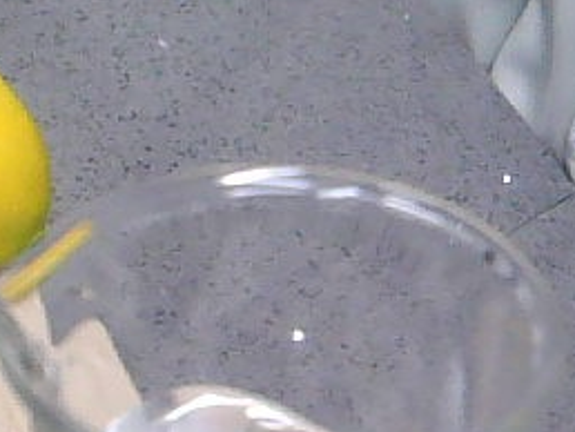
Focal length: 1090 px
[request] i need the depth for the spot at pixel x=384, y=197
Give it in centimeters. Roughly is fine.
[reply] About 25 cm.
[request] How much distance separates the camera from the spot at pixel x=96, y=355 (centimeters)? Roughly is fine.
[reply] It's 12 cm away.
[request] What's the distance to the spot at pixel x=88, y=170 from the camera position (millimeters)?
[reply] 421 mm from the camera.
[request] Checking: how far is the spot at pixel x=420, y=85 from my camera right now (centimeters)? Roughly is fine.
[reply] I'd estimate 57 cm.
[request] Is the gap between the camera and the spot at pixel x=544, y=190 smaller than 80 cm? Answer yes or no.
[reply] Yes
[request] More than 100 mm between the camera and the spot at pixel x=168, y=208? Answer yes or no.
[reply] Yes
